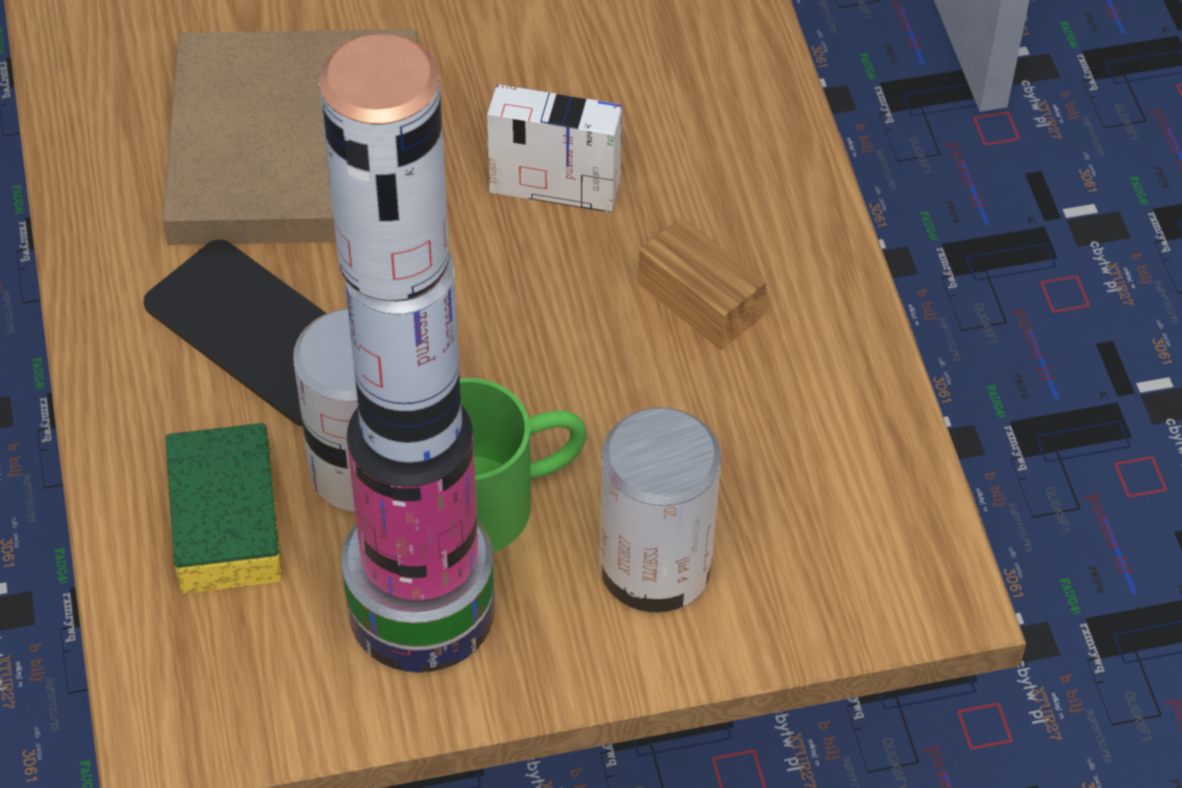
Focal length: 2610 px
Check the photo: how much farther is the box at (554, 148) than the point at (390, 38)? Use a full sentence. From the viewpoint, the box at (554, 148) is farther than the point at (390, 38) by approximately 0.50 metres.
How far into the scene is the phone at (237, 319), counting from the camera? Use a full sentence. The phone at (237, 319) has a depth from the camera of 1.63 metres.
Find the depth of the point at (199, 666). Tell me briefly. The point at (199, 666) is at a depth of 1.50 metres.
